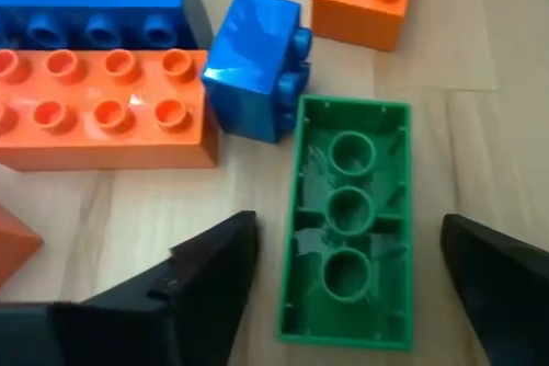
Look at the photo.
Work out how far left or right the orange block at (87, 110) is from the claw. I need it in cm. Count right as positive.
-7.2
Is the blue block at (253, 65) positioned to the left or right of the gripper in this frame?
left
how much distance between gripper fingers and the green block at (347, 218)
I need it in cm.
2.0
